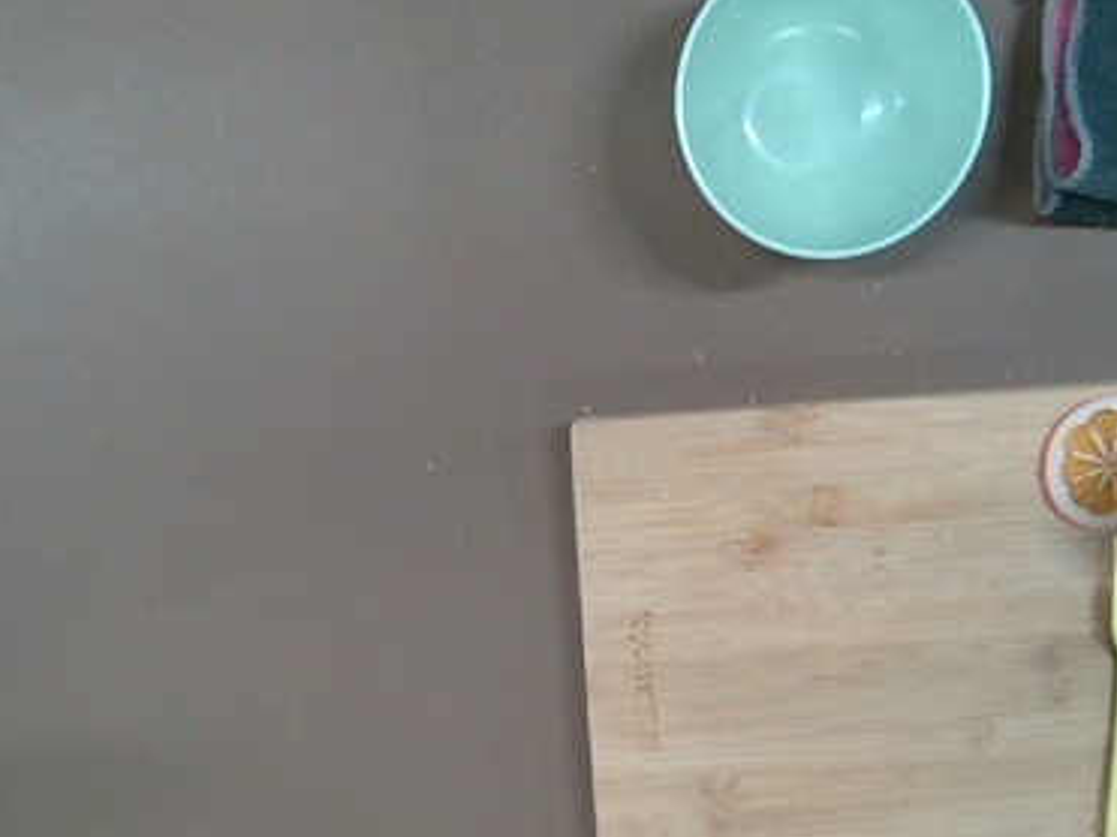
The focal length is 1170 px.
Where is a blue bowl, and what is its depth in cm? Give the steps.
Pixel: (835, 70)
Endpoints: (675, 93), (989, 93)
Size in pixels = 989 - 675 = 314 px
True size ~ 11.8 cm
Depth = focal length * true size / size in pixels = 1170 * 11.8 / 314 = 44.0 cm
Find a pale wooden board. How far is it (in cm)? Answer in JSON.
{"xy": [847, 651], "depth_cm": 52.5}
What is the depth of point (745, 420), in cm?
50.5
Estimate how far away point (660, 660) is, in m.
0.527
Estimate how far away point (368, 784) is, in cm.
55.9
